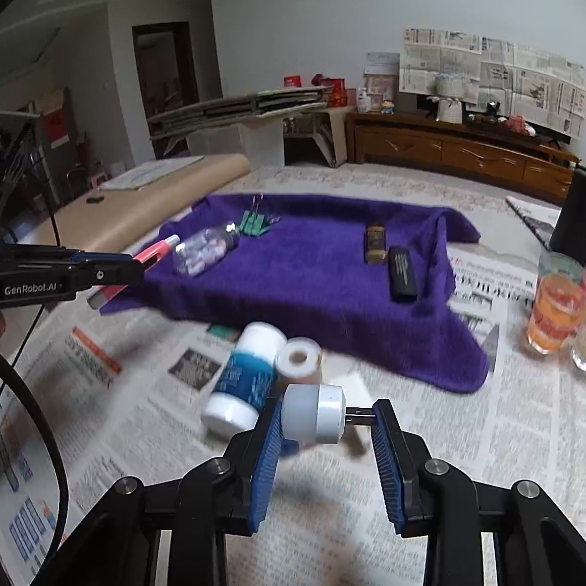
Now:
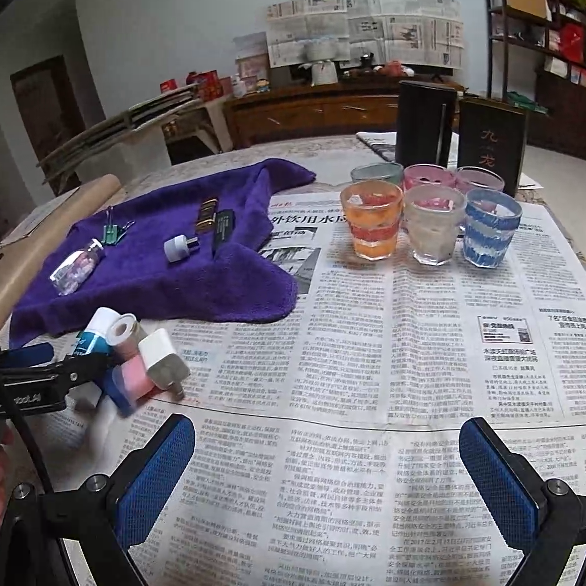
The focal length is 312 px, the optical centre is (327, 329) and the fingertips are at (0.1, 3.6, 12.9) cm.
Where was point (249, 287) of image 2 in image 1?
[447, 353]
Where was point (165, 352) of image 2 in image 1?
[363, 402]
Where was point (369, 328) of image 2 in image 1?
[542, 422]
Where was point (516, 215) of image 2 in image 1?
out of view
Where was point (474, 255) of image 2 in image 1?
out of view
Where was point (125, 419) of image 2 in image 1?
[284, 461]
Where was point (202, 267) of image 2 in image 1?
[405, 318]
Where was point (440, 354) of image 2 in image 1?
out of view
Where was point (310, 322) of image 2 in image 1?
[498, 405]
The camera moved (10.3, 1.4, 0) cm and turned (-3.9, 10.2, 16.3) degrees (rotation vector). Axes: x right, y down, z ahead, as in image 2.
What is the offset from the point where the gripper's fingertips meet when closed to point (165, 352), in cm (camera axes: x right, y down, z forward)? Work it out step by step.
Same point in image 1: (363, 402)
Lens distortion: too large to triangulate
Estimated depth ≈ 17.7 cm
Right of the camera ≈ -10.2 cm
Down from the camera ≈ 1.4 cm
From the fingertips = (right, down, depth) - fingertips = (-10.2, 1.4, 17.7) - (0.1, 3.6, 12.9) = (-10.3, -2.2, 4.8) cm
Between the fingers? no
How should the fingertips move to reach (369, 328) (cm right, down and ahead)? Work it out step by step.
Same point in image 1: (542, 422)
Lens distortion: too large to triangulate
Estimated depth ≈ 20.4 cm
Right of the camera = (x - centre x) * depth / focal length = (369 - 327) * 20.4 / 312 = 2.7 cm
Down from the camera = (y - centre y) * depth / focal length = (328 - 329) * 20.4 / 312 = -0.1 cm
From the fingertips = (right, down, depth) - fingertips = (2.7, -0.1, 20.4) - (0.1, 3.6, 12.9) = (2.6, -3.7, 7.5) cm
Between the fingers? no
